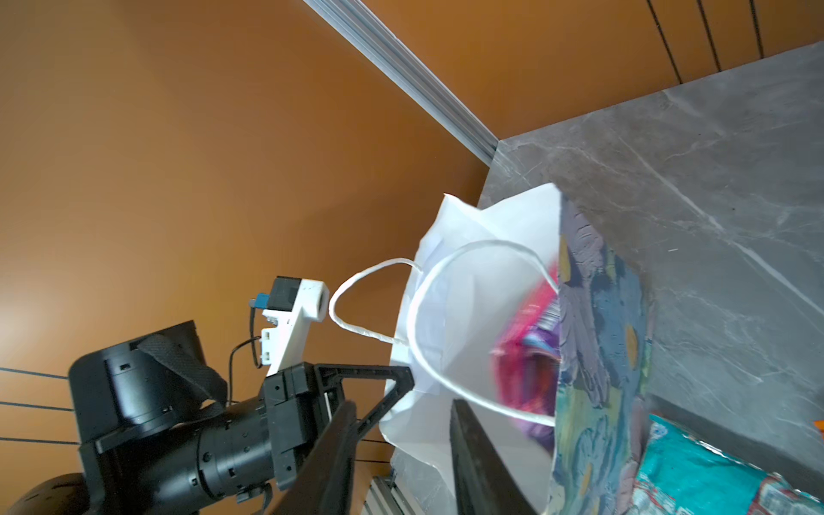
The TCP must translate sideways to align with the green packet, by 0.25 metres to the right.
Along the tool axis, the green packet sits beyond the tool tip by 0.08 metres.
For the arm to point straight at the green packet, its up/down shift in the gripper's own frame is 0.19 metres down.
